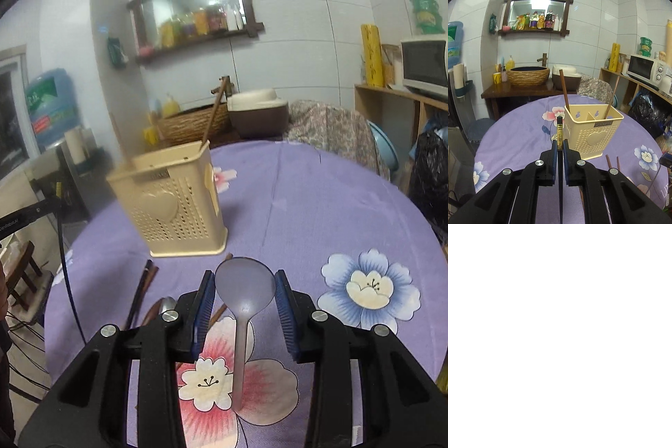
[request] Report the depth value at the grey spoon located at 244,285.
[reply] 121 mm.
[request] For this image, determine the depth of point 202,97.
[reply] 1108 mm.
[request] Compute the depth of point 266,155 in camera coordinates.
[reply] 564 mm.
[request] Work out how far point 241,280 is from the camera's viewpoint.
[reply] 122 mm.
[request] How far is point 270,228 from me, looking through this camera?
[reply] 340 mm.
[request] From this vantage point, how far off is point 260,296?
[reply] 117 mm.
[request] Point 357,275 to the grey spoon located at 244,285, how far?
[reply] 195 mm.
